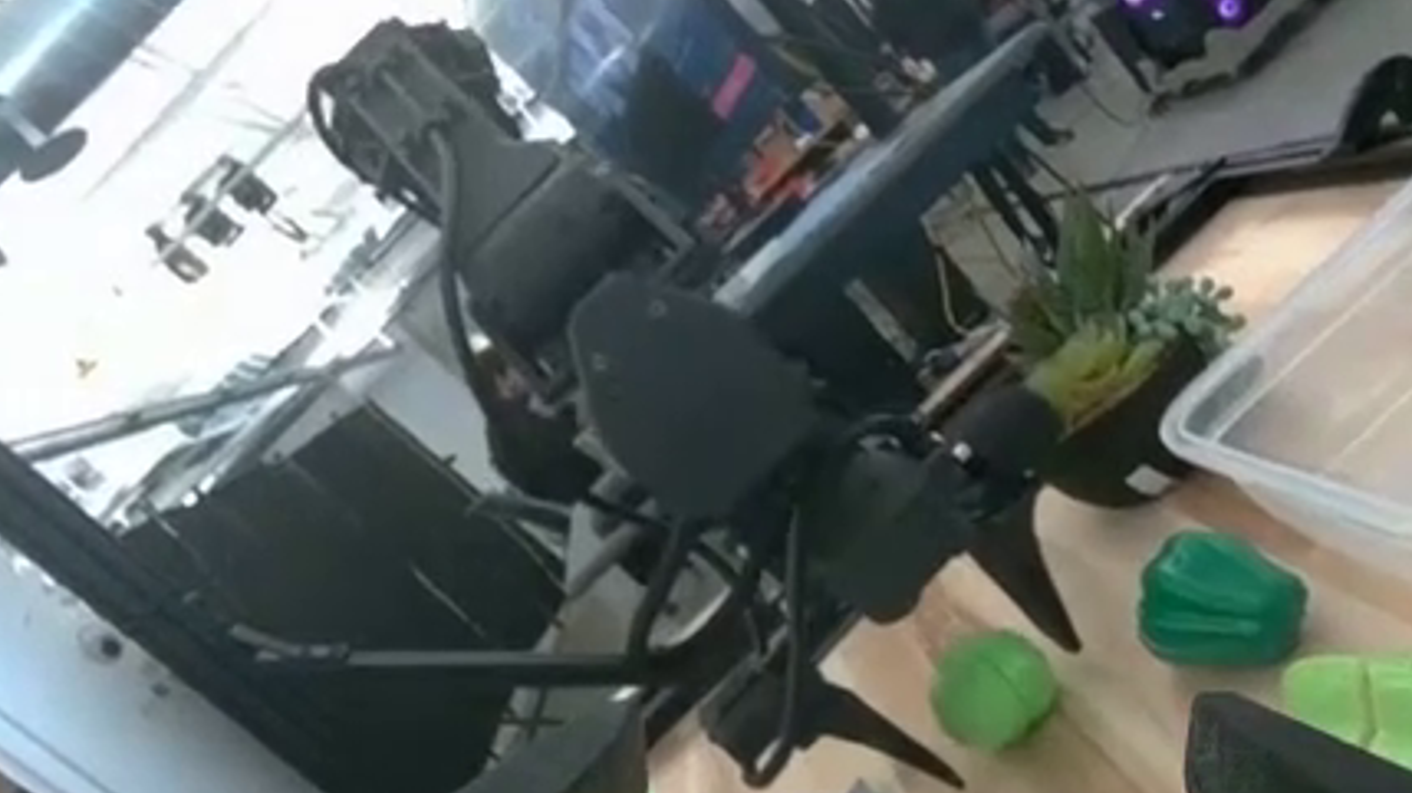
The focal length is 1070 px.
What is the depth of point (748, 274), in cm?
119.4
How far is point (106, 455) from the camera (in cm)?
403.2
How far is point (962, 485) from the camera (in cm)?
36.2
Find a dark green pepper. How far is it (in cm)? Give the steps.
Position in the image: (1226, 607)
Endpoints: (1144, 593), (1305, 606)
Apparent size = sqrt((1305 - 1144)^2 + (606 - 593)^2) = 162 px
Real size ≈ 5.2 cm
Depth = focal length * real size / apparent size = 1070 * 5.2 / 162 = 34.3 cm
